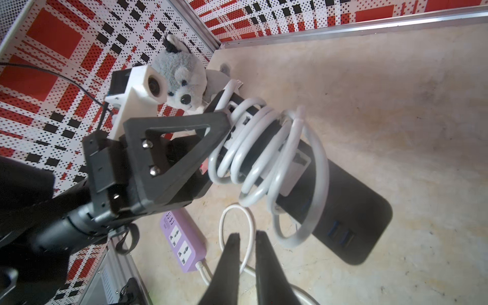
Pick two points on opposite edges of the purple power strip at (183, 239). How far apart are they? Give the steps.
Physical size ~ 6.5 cm
Edges: (170, 246), (196, 233)
Size in pixels = sqrt((196 - 170)**2 + (246 - 233)**2) = 29 px
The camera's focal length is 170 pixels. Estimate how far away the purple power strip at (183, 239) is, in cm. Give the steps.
Distance from the camera = focal length * physical size / size in pixels = 170 * 6.5 / 29 = 38.1 cm
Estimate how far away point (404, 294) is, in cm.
20.8
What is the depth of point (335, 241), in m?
0.117
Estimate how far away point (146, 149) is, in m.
0.129
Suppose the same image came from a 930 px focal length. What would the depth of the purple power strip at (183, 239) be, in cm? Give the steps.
Distance from the camera = focal length * physical size / size in pixels = 930 * 6.5 / 29 = 208.4 cm
